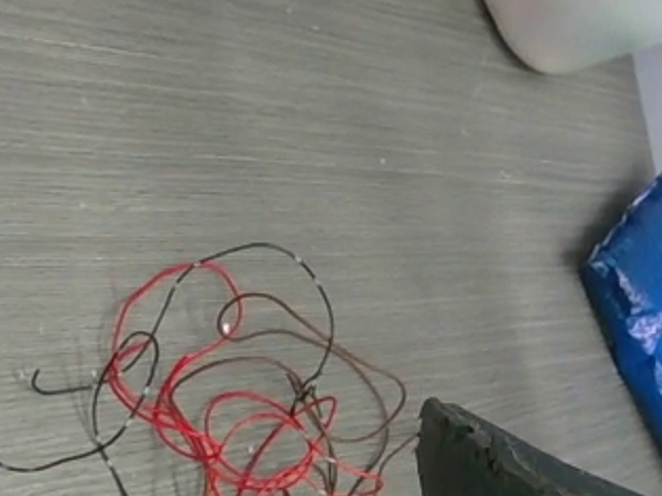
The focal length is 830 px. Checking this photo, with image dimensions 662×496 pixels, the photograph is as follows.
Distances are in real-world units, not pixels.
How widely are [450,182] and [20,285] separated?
32.3cm

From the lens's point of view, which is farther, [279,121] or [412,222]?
[412,222]

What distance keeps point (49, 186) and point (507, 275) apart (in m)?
0.345

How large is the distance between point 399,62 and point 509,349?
20.5 cm

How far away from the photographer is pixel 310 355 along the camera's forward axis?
0.452 metres

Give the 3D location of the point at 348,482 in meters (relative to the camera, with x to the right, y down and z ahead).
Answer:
(0.010, 0.128, 0.450)

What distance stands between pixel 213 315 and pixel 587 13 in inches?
14.11

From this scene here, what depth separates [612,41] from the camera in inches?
24.75

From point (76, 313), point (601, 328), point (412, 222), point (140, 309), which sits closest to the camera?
point (76, 313)

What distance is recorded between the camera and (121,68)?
40.8 cm

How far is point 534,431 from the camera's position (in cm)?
58.0

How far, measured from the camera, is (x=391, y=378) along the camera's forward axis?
0.492m

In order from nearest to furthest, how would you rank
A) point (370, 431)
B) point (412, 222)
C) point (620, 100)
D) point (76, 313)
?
point (76, 313) → point (370, 431) → point (412, 222) → point (620, 100)

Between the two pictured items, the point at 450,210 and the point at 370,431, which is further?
the point at 450,210

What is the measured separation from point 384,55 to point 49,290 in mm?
297

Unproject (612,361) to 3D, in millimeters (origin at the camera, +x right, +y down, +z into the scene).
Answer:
(215, 90, 675)

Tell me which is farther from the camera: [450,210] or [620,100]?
[620,100]

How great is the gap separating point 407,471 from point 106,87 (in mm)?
272

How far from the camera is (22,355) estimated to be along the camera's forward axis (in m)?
0.334

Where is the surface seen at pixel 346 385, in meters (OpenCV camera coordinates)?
(0.008, 0.077, 0.466)

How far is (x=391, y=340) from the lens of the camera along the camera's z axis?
50.0 cm

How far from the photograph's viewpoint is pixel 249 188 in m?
0.450

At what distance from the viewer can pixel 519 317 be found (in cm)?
59.9
